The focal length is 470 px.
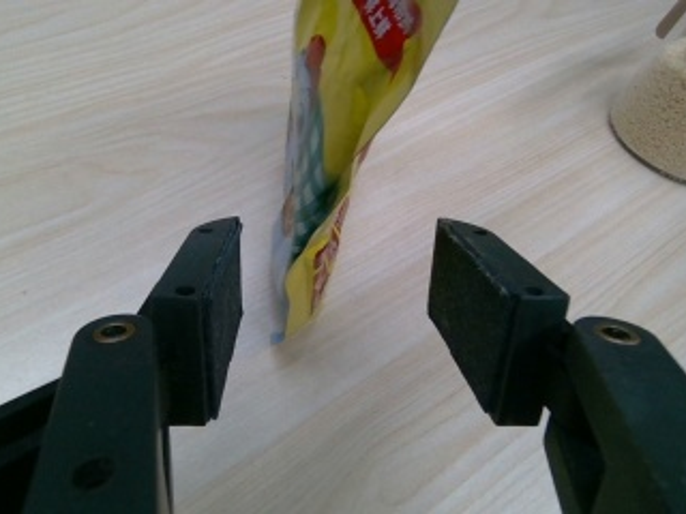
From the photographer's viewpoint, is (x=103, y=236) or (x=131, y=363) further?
(x=103, y=236)

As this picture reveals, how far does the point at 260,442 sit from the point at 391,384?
51 millimetres

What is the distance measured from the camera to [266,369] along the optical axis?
0.164 meters

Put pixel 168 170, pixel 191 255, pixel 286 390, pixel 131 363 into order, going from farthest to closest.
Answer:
pixel 168 170
pixel 286 390
pixel 191 255
pixel 131 363

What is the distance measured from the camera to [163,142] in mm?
215

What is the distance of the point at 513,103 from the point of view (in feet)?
0.909

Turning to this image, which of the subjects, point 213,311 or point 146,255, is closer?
point 213,311

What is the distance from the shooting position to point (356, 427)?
15.9 cm

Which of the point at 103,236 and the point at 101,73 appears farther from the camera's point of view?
the point at 101,73

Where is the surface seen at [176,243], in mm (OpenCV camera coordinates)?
(-68, -6, 186)

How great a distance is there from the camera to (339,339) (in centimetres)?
17.6

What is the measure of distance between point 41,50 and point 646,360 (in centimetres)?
29.3

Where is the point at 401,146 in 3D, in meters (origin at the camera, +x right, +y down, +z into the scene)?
(0.030, -0.056, 0.241)

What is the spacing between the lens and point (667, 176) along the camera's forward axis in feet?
0.865

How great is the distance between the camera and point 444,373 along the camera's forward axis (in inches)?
6.94

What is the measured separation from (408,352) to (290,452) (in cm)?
5.7

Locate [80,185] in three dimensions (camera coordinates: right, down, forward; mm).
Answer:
(-114, -31, 194)

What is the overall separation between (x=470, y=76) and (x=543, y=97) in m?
0.045

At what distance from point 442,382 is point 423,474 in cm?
3.4

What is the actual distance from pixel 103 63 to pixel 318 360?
0.649 ft

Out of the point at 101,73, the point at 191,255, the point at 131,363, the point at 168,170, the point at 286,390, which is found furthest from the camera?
the point at 101,73

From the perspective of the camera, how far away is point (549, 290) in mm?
82

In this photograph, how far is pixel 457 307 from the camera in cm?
10.1
